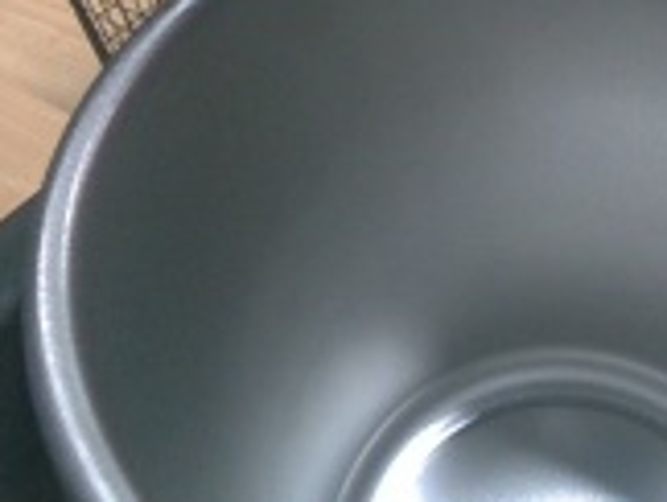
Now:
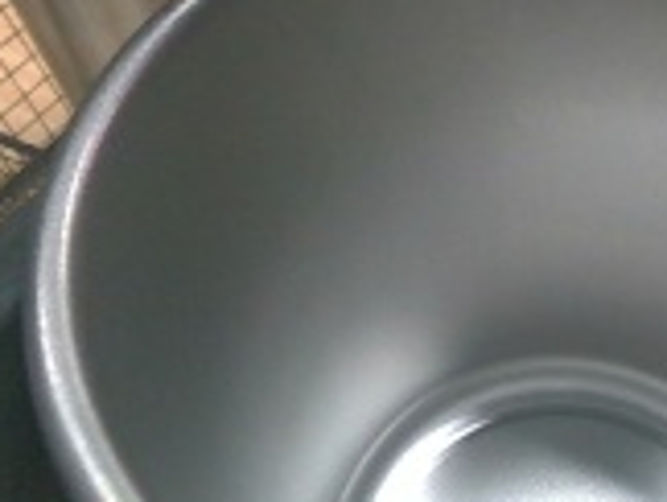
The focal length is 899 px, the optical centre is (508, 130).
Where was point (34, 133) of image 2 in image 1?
hidden
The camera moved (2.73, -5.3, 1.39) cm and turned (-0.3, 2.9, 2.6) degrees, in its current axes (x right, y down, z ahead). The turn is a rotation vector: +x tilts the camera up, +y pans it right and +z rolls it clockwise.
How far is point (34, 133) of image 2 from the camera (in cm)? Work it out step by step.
Match in image 1: hidden, so can't triangulate
Estimated depth ≈ 41.6 cm
